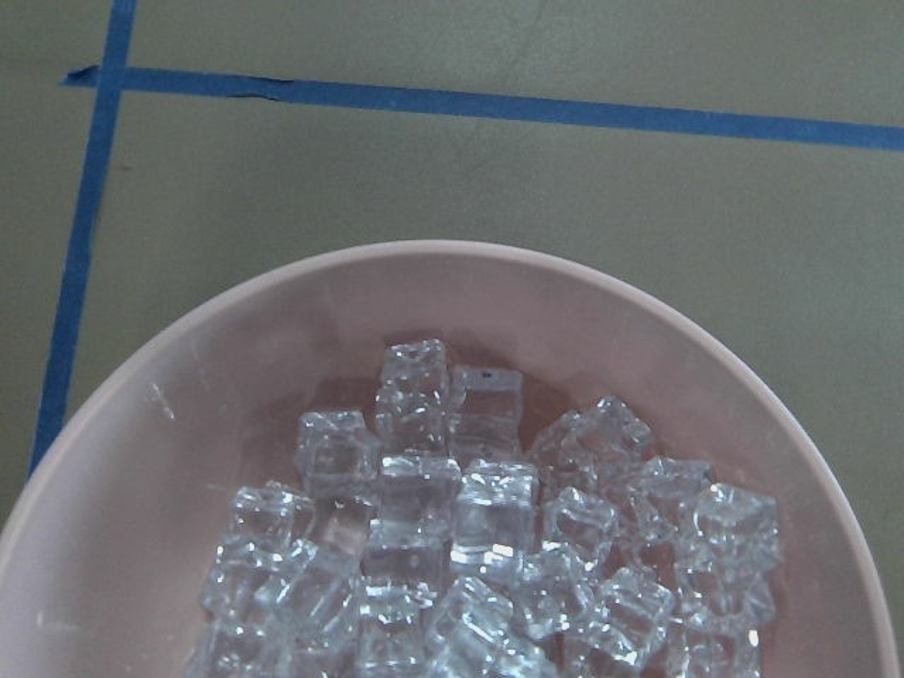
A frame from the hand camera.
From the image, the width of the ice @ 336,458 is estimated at 1.1 inches.
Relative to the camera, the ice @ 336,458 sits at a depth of 8.3 inches.
